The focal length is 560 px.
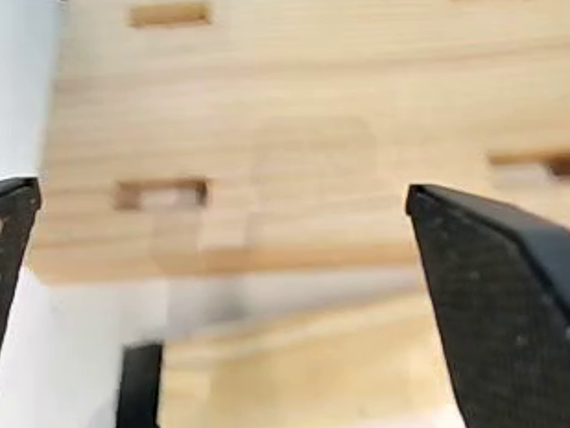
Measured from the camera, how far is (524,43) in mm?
215

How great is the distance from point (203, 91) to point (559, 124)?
0.130 meters

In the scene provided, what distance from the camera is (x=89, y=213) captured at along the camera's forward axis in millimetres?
202

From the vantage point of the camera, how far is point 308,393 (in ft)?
0.598

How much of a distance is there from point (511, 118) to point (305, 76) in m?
0.076

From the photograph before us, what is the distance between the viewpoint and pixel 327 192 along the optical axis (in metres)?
0.199

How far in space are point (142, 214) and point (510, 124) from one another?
0.445 ft

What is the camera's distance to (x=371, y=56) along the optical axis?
217mm

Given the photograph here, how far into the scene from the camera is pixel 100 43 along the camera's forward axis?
227mm

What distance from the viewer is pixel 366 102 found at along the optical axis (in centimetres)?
21.0

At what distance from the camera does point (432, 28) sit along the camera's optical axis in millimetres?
220

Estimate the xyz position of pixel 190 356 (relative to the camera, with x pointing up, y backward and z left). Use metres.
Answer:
(-0.046, -0.187, 0.031)

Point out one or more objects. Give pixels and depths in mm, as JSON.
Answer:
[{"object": "seat board", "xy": [366, 106], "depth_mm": 209}]

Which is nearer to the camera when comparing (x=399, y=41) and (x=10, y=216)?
(x=10, y=216)

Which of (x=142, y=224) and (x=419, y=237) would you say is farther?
(x=142, y=224)

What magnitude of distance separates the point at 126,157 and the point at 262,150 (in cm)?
5.2

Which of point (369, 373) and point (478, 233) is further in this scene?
point (369, 373)

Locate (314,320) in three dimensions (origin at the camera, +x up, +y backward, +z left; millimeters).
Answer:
(-35, -190, -9)
